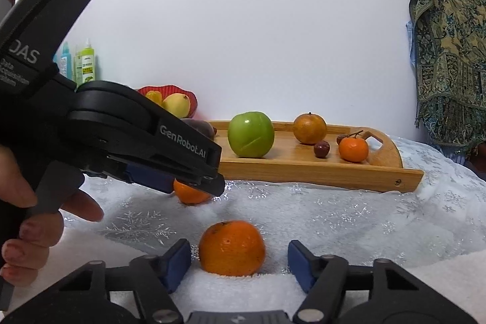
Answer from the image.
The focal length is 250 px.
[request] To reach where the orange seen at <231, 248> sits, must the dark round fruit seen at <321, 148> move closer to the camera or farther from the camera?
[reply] closer
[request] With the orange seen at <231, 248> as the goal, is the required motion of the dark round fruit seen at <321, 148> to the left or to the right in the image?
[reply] left
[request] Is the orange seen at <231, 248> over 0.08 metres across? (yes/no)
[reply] No.
